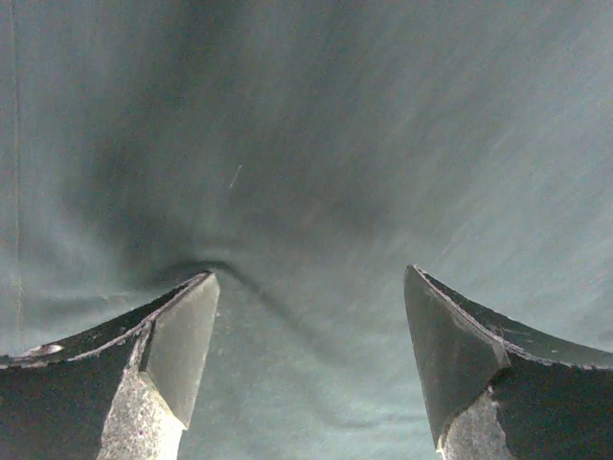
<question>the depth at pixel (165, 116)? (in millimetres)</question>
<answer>About 111 mm.</answer>
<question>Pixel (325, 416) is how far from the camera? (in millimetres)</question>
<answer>About 234 mm.</answer>
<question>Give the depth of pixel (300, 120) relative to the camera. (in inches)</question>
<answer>About 5 in.</answer>
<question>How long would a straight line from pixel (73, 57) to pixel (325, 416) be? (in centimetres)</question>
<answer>About 22 cm.</answer>
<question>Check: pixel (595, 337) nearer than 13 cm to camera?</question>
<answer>No.</answer>
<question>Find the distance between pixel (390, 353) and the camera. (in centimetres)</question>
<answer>About 21 cm.</answer>
